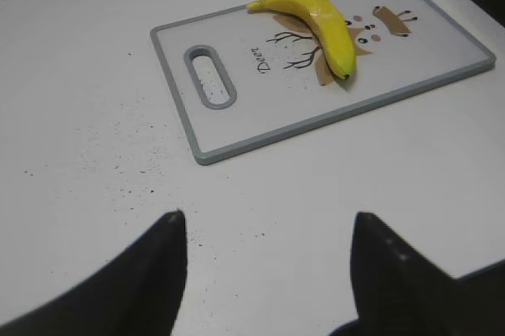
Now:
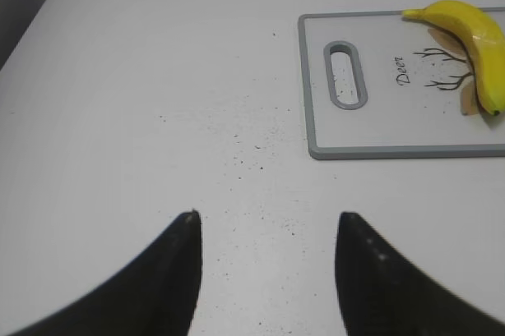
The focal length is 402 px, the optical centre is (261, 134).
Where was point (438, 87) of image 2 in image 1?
[295, 66]
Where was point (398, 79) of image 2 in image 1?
[259, 68]
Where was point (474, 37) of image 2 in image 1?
[312, 14]
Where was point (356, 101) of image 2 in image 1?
[227, 99]
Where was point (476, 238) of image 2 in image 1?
[360, 190]
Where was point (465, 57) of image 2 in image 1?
[310, 34]
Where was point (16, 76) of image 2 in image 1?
out of view
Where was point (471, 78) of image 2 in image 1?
[320, 51]
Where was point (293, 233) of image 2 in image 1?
[200, 244]
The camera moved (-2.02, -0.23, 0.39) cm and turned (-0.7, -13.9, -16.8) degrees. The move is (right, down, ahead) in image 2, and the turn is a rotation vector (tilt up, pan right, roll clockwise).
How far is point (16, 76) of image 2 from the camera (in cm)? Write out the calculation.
In image 1: out of view, so can't triangulate
Depth by eye ≈ 48.8 cm
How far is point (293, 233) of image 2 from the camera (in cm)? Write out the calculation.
In image 1: (200, 244)
Lens distortion: small
Without the rotation = (200, 244) rotated by (0.7, 13.9, 16.8) degrees = (269, 229)
Parallax in x = 269 - 293 = -24 px
Pixels from centre = 269 - 261 = 8 px
Depth = (focal length * move right - pixels from centre * move ahead) / parallax = (402 * (-2.02) - 8 * 0.39) / (-24) = (-812.04 - 3.12) / (-24) = -815.16 / (-24) = 34.0 cm
